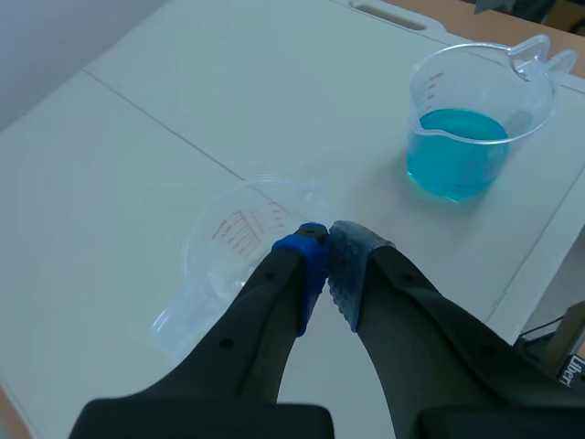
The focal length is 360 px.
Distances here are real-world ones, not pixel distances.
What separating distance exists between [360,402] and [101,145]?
36.1 cm

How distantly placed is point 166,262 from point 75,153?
18.8 centimetres

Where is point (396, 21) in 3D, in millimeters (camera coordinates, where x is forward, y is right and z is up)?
(425, 120, 245)

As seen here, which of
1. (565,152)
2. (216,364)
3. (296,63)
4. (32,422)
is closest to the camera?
(216,364)

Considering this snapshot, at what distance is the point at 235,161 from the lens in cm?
35.2

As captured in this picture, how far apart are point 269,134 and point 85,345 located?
24.8 centimetres

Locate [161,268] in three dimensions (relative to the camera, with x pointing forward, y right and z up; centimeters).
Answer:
(31.2, -11.7, -3.6)

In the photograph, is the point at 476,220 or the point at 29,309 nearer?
the point at 476,220

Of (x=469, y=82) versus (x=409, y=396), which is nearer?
(x=409, y=396)

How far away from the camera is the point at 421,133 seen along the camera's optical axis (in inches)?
9.90

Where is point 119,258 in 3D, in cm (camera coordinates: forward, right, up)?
(32.3, -15.9, -2.8)

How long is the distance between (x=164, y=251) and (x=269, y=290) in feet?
0.850

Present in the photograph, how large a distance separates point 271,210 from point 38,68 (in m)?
0.472

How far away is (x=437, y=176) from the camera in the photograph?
0.906ft

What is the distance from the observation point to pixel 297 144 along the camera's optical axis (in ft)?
1.148

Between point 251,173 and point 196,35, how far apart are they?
0.768ft

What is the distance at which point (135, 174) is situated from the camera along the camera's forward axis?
36.4cm

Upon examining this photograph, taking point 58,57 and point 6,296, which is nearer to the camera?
point 6,296

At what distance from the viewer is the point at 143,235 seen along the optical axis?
1.082 ft

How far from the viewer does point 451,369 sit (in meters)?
0.066

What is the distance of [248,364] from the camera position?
0.210 ft

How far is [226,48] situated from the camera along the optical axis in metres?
0.431

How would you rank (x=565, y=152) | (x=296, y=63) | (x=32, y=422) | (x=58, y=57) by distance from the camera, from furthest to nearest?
(x=58, y=57) > (x=296, y=63) > (x=565, y=152) > (x=32, y=422)
